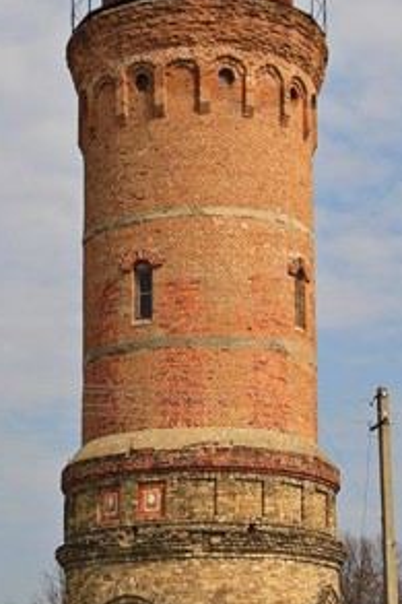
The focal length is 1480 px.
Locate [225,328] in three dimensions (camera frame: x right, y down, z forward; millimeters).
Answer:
(462, 502, 27832)

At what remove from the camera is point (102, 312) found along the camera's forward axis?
94.8ft

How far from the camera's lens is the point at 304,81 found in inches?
1202

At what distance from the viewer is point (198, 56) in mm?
28989

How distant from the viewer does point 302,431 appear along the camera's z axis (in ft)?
93.4

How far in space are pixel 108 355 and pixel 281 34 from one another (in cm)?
739

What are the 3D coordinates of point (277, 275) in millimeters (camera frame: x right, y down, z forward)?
(1470, -519, 28696)

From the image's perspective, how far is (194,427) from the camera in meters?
27.3

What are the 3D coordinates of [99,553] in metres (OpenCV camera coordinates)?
(-1.86, 4.64, 27.29)

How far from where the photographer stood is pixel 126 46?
2957cm

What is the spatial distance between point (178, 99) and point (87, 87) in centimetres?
257

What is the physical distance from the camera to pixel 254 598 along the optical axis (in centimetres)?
2634

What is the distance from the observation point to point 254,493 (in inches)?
1063

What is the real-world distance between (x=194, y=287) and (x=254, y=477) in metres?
3.76

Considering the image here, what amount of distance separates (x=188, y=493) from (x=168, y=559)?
1.23m

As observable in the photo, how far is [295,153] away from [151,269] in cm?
396

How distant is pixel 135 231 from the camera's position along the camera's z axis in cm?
2877

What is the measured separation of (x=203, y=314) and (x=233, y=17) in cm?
604
